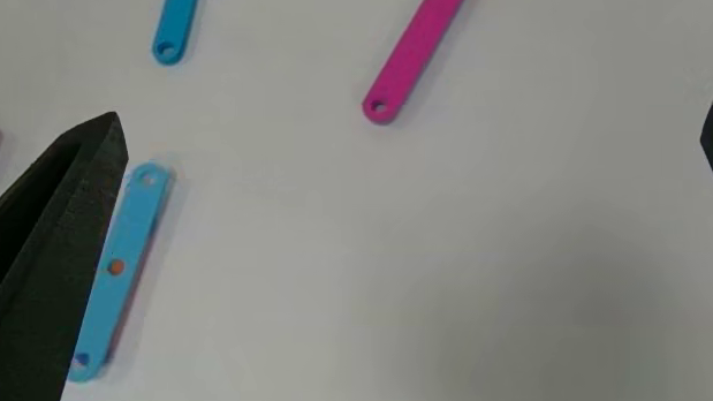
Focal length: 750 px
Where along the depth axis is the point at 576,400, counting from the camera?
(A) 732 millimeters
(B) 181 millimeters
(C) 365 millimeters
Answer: C
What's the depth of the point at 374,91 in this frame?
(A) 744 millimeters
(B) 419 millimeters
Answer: B
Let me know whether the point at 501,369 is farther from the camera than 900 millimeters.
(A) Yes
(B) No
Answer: B
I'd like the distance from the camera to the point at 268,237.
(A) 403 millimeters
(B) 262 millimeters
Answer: A
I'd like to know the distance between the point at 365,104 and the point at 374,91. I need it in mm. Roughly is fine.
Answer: 9 millimeters
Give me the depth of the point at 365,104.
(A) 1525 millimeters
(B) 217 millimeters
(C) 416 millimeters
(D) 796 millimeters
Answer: C
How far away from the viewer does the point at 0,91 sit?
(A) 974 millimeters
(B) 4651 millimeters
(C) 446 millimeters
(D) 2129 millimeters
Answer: C
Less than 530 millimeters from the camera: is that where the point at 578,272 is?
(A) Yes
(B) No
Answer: A
